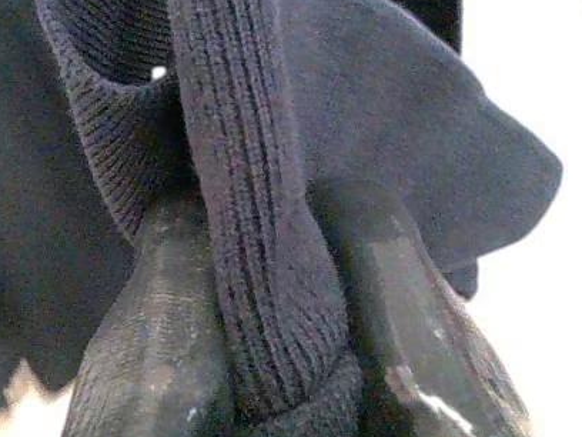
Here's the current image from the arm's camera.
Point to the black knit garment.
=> (x=240, y=164)
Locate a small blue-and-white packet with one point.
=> No small blue-and-white packet visible
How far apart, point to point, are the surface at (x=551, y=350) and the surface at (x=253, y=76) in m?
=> Roughly 0.905 metres
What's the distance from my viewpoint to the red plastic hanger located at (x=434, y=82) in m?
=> Not visible
